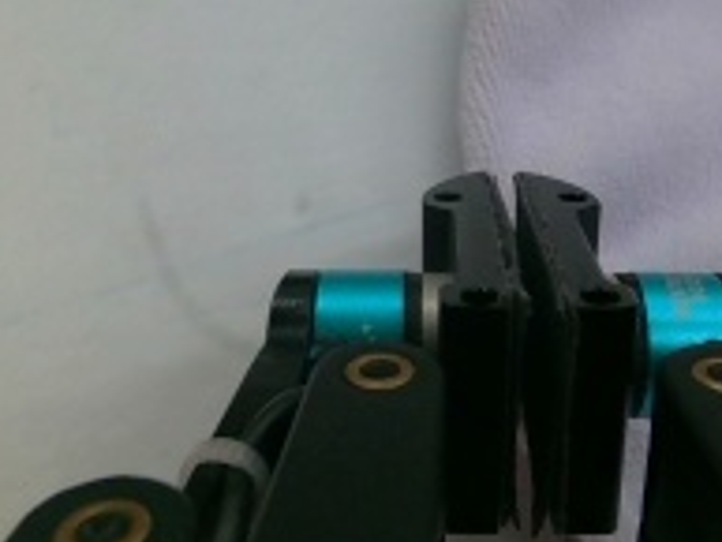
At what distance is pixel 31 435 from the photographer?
0.111 meters

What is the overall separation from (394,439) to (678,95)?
8.7 cm

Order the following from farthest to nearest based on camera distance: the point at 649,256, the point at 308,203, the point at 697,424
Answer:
the point at 308,203 → the point at 649,256 → the point at 697,424

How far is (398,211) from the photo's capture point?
128 mm

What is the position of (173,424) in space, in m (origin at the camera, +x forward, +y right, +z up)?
(0.111, -0.024, -0.020)

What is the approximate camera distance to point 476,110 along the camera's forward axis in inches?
4.68

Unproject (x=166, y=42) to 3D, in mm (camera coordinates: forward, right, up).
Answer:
(145, -34, 41)

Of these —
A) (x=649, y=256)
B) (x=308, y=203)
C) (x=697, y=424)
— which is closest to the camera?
(x=697, y=424)

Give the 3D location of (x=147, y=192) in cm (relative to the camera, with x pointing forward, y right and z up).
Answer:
(12.9, -3.3, 1.2)

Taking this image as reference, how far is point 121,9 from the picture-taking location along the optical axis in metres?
0.149

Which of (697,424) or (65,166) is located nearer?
(697,424)

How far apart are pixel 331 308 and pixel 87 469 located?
47 millimetres

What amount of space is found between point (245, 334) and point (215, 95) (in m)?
0.045

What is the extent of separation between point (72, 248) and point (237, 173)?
0.088ft

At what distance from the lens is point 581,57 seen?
0.425ft

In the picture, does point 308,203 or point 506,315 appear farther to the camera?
point 308,203

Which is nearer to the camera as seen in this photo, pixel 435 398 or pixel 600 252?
pixel 435 398

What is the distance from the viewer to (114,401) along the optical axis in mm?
113

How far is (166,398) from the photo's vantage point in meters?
0.113

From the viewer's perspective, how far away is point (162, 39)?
14.5cm

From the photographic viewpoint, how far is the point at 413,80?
0.141 m

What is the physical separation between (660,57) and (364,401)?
9.3 centimetres

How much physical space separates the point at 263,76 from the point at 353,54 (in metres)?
0.017
